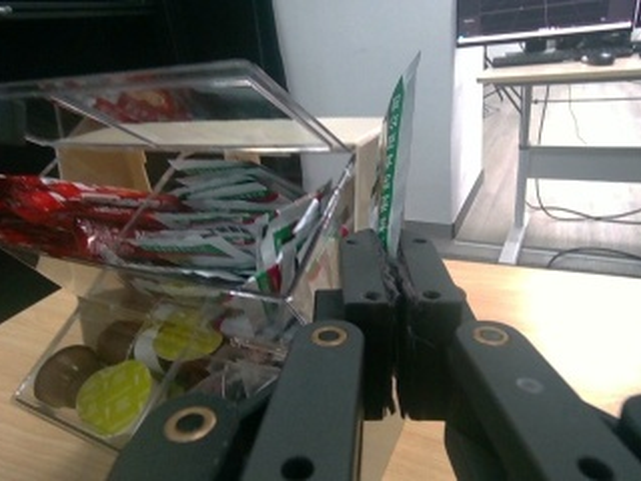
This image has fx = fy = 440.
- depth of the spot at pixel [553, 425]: 2 in
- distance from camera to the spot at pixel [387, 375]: 3 in
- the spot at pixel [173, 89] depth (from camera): 7 in
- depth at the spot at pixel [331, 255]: 9 in
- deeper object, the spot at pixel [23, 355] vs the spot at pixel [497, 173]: the spot at pixel [497, 173]
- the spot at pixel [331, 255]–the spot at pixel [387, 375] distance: 6 in
